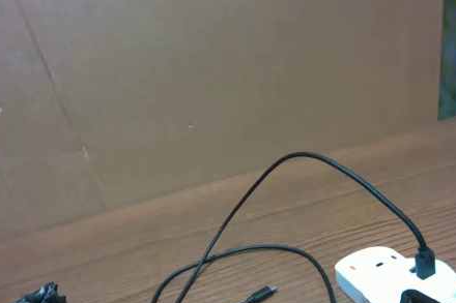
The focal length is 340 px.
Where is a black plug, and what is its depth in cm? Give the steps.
Location: (426, 264)
Edges: (424, 249), (424, 278)
Size in pixels = 278 − 249 = 29 px
Physical size ≈ 2.2 cm
Depth = focal length × physical size ÷ size in pixels = 340 × 2.2 ÷ 29 = 25.8 cm
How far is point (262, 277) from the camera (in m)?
0.375
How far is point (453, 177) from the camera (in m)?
0.466
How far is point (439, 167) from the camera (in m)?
0.497
